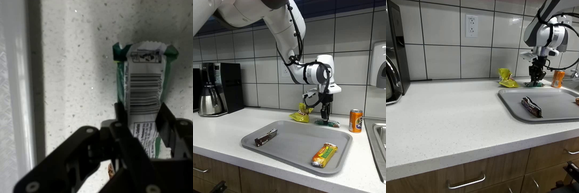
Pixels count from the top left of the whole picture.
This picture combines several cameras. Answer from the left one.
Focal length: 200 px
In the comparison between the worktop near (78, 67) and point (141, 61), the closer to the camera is point (141, 61).
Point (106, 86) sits 17.2cm from the camera.
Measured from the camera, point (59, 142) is 19.1cm away.
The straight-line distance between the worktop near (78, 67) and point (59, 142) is 7.6cm.
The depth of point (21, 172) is 19.6cm.
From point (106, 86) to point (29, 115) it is 7.0cm.
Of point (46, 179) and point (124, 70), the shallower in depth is point (46, 179).
